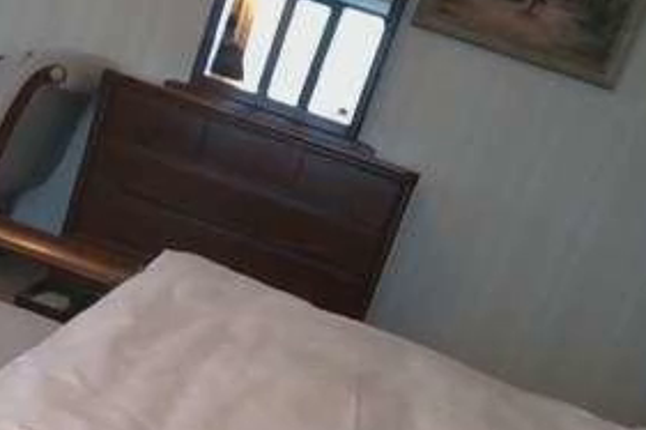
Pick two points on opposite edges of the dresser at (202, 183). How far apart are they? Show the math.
True span ≈ 113.3 cm
Edge pixels: (87, 151), (394, 238)
Span in pixels = √((394 - 87)² + (238 - 151)²) = 319 px
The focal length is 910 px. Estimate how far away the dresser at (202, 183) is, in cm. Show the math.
Distance from the camera = focal length × true span / span in pixels = 910 × 113.3 / 319 = 323.2 cm
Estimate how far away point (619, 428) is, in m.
1.720
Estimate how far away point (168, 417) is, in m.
1.029
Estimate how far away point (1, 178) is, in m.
3.158
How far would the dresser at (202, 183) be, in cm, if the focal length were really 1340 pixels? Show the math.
Distance from the camera = focal length × true span / span in pixels = 1340 × 113.3 / 319 = 475.9 cm
